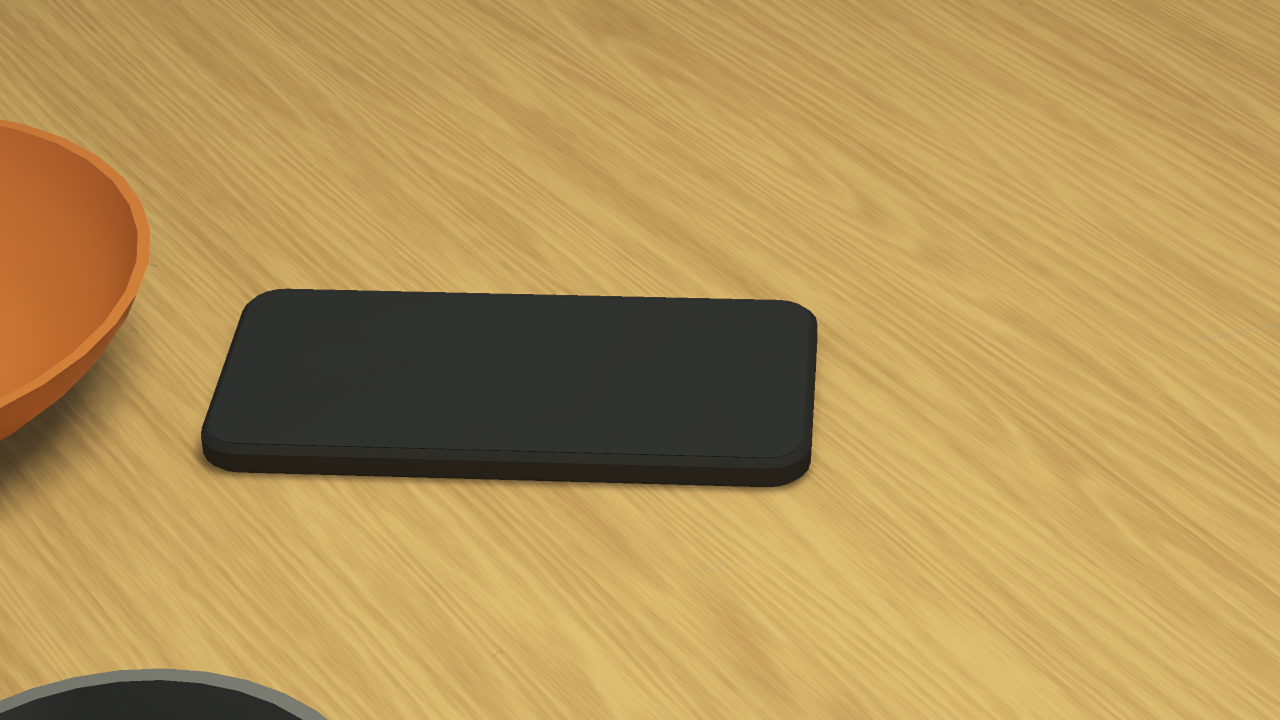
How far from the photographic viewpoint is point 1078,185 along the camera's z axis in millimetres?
773

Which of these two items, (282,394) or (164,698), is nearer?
(164,698)

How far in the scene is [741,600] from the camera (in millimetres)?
634

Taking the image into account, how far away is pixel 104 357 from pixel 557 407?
0.120 m

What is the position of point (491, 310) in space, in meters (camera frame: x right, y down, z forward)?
(-0.037, -0.012, 0.716)

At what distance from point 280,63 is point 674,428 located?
227mm

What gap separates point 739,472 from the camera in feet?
2.177

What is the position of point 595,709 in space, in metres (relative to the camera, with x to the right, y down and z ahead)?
(-0.009, 0.073, 0.606)

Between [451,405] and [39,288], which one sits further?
[39,288]

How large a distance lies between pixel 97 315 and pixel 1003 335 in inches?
8.76

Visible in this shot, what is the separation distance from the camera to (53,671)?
620mm

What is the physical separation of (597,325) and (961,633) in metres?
0.136

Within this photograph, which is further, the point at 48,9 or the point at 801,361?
the point at 48,9

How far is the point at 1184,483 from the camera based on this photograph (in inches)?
26.15

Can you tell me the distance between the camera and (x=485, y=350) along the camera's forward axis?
70.2 cm

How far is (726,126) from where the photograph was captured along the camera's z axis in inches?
31.65

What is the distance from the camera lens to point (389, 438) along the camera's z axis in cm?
67.3

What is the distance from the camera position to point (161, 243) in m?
0.761

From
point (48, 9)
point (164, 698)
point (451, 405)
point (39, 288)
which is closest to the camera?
point (164, 698)

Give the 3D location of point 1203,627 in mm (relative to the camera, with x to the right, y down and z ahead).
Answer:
(122, 58, 622)

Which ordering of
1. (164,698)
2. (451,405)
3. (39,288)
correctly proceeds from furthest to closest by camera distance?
(39,288), (451,405), (164,698)

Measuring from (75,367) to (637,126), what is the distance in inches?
8.13
